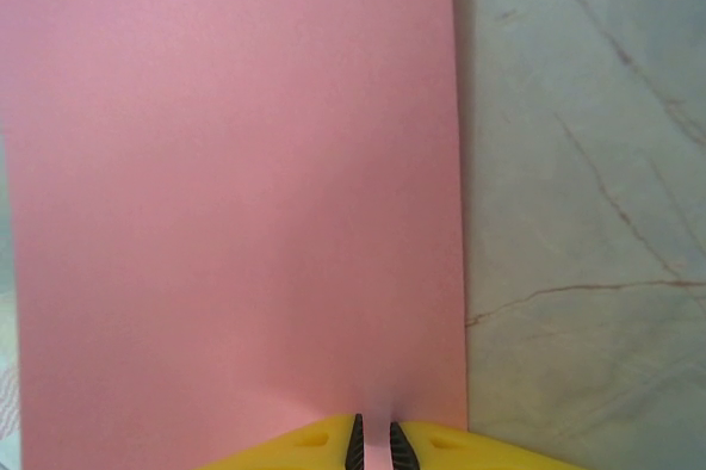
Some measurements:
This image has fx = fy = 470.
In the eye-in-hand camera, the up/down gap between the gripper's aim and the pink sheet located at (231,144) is 0.055 meters up.
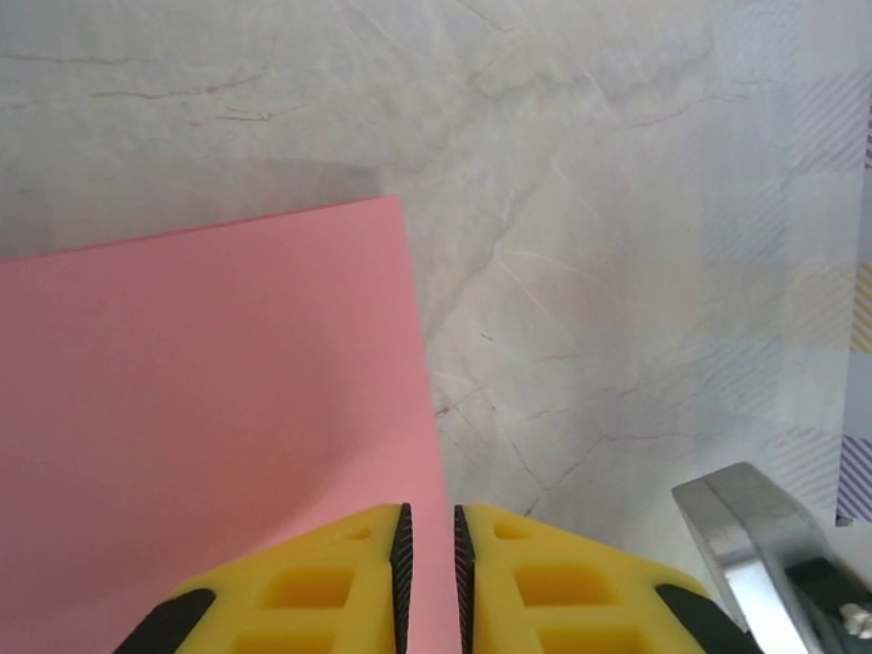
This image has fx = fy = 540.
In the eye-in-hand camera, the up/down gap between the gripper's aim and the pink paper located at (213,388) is 0.022 meters up.
